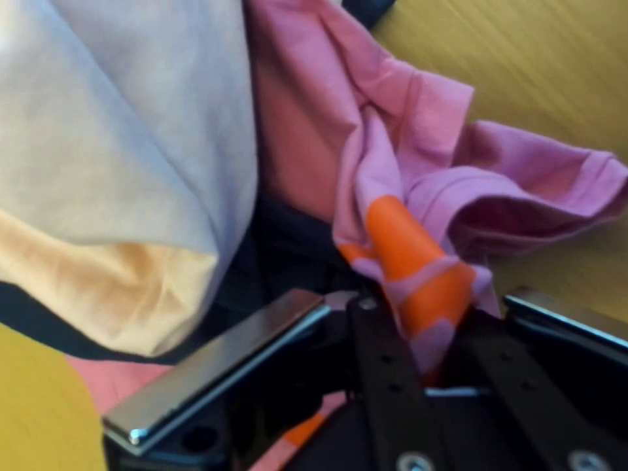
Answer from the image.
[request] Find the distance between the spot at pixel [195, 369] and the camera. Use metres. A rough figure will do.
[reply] approximately 0.10 m
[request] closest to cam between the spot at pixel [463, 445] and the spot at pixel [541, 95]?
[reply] the spot at pixel [463, 445]
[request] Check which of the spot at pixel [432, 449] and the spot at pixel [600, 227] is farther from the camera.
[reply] the spot at pixel [600, 227]
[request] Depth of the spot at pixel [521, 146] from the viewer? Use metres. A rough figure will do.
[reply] approximately 0.16 m
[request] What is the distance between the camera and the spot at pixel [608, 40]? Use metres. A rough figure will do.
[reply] approximately 0.17 m
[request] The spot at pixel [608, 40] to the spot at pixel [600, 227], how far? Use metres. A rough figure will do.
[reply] approximately 0.07 m
